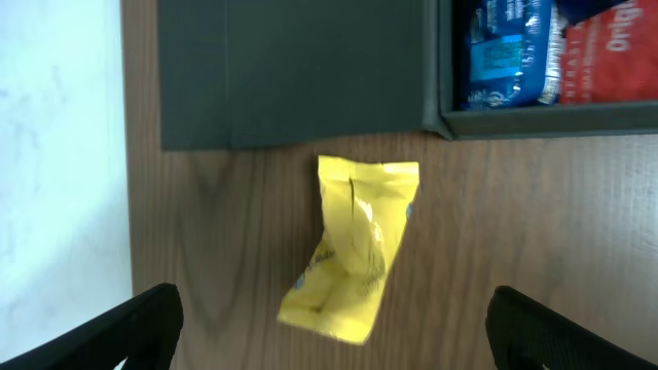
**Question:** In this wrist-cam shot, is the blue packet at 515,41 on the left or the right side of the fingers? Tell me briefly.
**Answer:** I'd say right.

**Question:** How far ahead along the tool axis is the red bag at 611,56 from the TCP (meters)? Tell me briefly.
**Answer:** Close to 0.084 metres.

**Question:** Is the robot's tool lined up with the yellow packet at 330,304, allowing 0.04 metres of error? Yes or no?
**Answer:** No.

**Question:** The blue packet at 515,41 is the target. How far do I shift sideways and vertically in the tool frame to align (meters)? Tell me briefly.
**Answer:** Shift 0.080 metres right and 0.065 metres up.

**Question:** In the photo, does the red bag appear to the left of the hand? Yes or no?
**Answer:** No.

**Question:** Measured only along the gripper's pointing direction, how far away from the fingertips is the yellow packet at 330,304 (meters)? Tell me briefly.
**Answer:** About 0.083 metres, forward only.

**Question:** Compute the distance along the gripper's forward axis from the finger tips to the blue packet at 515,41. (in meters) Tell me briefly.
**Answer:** Still 0.085 metres.

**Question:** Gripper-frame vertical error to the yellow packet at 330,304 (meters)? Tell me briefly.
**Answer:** The gripper should go 0.085 metres down.

